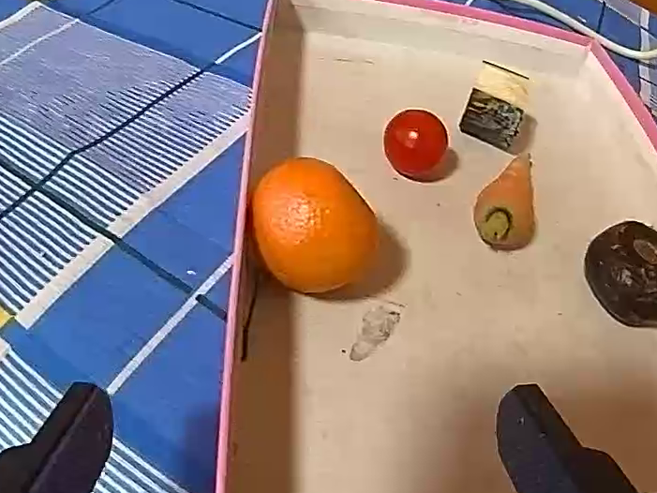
From the camera's view, which of left or right makes the statement 'the dark round fruit at (638, 274) lies to the ___ of the cherry tomato at (416, 142)' untrue?
[a] left [b] right
Answer: a
Reading the image from its top edge downward, does the dark round fruit at (638, 274) come before the dark cut chunk?
[a] yes [b] no
Answer: b
With x increasing to the right across the image, is the x-coordinate of the dark round fruit at (638, 274) less than that of the cherry tomato at (416, 142)?
[a] yes [b] no
Answer: b
